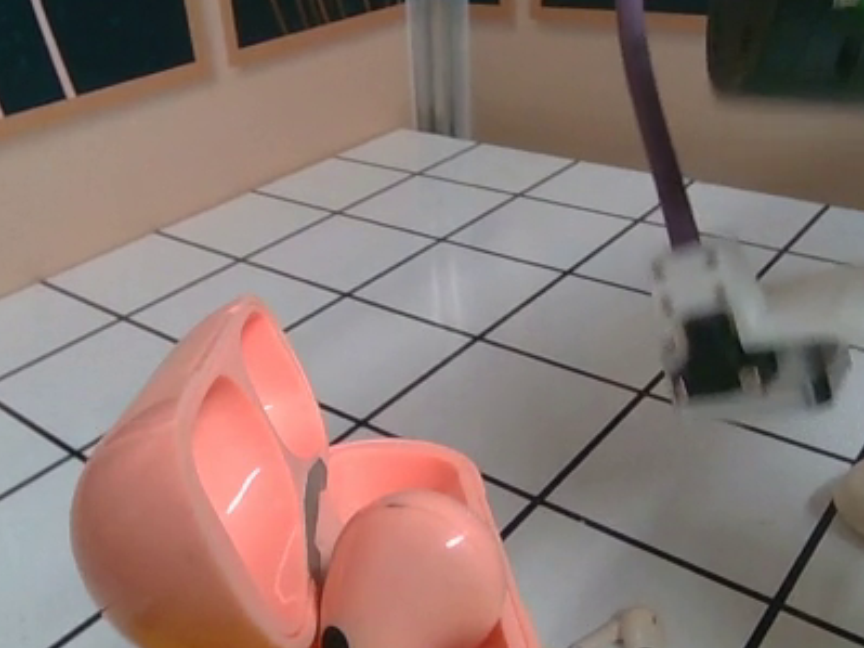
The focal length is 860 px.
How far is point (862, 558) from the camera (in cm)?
32.3
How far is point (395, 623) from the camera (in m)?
0.07
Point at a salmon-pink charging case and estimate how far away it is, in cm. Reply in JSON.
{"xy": [191, 534], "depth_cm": 5.8}
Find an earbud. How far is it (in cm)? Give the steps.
Pixel: (412, 599)
Edge pixels: (321, 595), (503, 603)
Span in the image = √((503 − 321)² + (603 − 595)²) = 182 px
Actual span ≈ 1.5 cm
Depth = focal length × actual span / span in the image = 860 × 1.5 / 182 = 7.1 cm
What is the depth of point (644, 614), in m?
0.30
